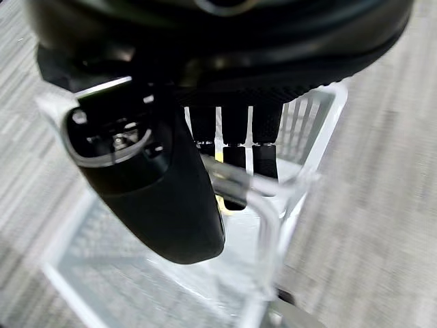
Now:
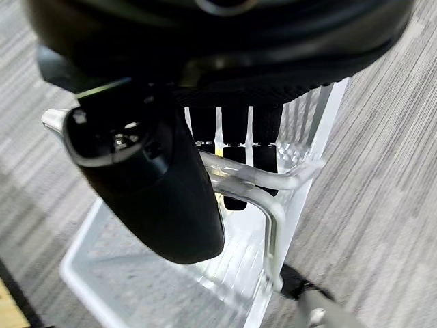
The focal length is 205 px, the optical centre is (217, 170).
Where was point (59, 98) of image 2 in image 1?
[18, 144]
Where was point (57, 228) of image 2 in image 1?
[23, 274]
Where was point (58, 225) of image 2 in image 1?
[24, 271]
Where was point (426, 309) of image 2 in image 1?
[373, 299]
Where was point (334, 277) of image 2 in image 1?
[283, 279]
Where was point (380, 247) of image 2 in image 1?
[322, 243]
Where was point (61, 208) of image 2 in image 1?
[26, 253]
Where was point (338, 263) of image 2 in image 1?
[285, 265]
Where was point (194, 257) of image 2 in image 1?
on the gripper
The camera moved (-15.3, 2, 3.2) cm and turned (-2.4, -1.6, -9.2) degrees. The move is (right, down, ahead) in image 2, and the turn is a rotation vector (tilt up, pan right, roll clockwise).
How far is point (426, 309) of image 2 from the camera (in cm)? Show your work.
Match in image 1: (373, 299)
Lens distortion: too large to triangulate
Depth by eye ≈ 46.7 cm
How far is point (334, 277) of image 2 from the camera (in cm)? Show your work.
Match in image 1: (283, 279)
Lens distortion: small
Corrected for the turn = (283, 279) rotated by (2.4, 1.6, 9.2) degrees = (270, 278)
Shift in x = 270 - 334 = -64 px
Pixels from centre = 270 - 217 = 53 px
Depth = (focal length · move right - pixels from centre · move ahead) / shift = (205 · (-15.3) - 53 · 3.2) / (-64) = (-3136.5 - 169.6) / (-64) = -3306.1 / (-64) = 51.7 cm
